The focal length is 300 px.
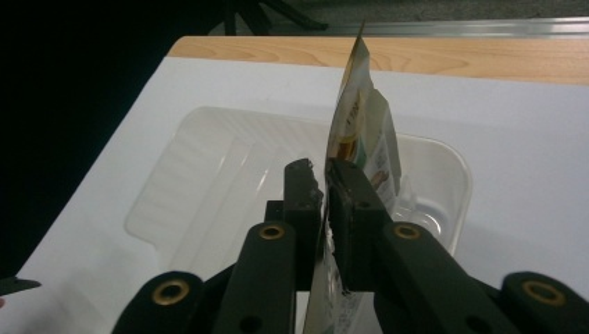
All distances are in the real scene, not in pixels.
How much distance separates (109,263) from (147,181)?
18.9 cm

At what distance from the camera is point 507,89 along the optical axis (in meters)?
0.242

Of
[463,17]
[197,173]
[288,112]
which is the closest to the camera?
[197,173]

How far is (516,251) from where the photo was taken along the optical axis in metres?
0.196

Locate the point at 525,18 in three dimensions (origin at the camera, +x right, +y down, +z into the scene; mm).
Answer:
(703, -448, 909)

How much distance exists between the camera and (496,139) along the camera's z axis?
0.752 ft

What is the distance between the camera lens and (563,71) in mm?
247

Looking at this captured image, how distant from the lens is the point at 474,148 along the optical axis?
23.4 cm

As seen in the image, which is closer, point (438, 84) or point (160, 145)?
point (438, 84)

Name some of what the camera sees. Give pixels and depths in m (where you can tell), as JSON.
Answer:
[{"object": "tub", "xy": [209, 188], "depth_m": 0.296}, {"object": "packet", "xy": [356, 131]}]

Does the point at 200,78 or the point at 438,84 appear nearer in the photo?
the point at 438,84

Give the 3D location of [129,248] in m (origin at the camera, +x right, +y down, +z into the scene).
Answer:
(-0.201, 0.100, 0.368)

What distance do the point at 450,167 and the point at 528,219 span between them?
89 millimetres

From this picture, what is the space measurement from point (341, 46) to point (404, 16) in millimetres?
945

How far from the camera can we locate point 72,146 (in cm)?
68.7

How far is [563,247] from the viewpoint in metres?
0.186

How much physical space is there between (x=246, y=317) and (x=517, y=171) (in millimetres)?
237

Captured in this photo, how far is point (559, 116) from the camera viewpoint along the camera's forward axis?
0.712ft
